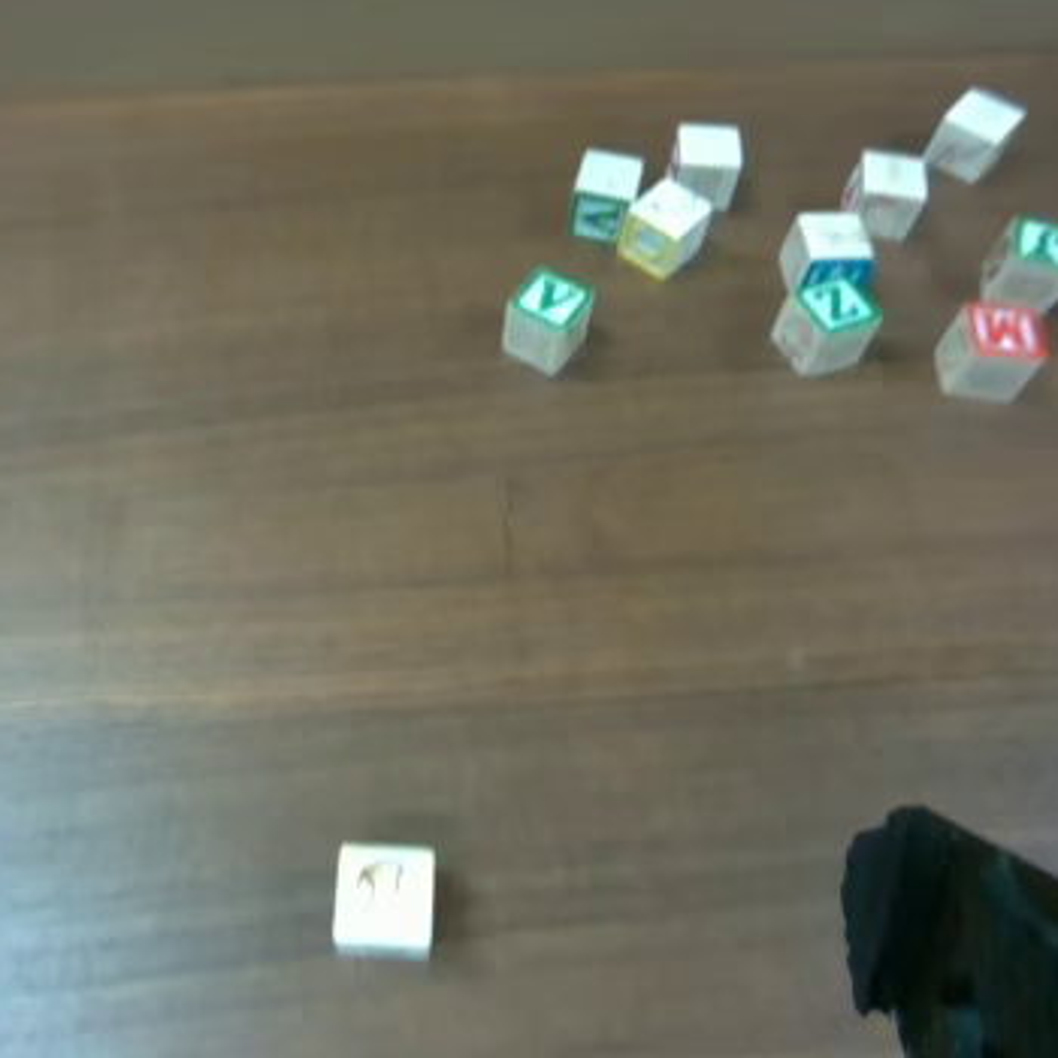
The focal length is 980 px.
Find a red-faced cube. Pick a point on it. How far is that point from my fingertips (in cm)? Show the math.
Where the fingertips would meet: pixel (391, 863), depth ≈ 9.5 cm
Red-faced cube: pixel (993, 352), depth ≈ 41.9 cm
Forward = object depth - fingertip depth = 41.9 - 9.5 = 32.4 cm
Right of the fingertips ≈ 25.6 cm
Down from the fingertips ≈ -10.4 cm
Total distance = √(forward² + right² + down²) = √(32.4² + 25.6² + (-10.4)²) = 42.6 cm
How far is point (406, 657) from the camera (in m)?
0.38
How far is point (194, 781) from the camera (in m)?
0.36
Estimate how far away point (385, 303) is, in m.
0.47
